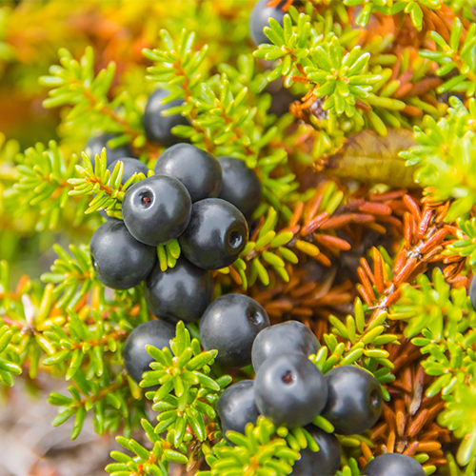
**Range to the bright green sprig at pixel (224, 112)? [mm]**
86 millimetres

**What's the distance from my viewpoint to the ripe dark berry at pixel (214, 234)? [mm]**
76 millimetres

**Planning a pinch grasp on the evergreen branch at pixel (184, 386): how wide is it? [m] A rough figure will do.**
0.01 metres

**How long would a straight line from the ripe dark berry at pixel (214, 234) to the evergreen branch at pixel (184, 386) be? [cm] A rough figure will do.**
2 centimetres

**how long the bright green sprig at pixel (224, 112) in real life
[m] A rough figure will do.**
0.03 metres

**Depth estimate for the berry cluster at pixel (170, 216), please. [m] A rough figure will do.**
0.07 metres

